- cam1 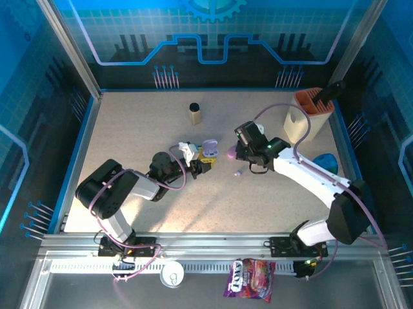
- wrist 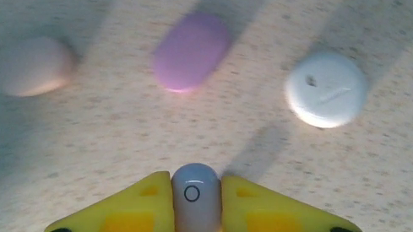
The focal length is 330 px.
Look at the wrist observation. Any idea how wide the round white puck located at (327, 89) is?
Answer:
4.8 centimeters
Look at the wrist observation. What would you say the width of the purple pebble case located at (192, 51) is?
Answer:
4.1 centimeters
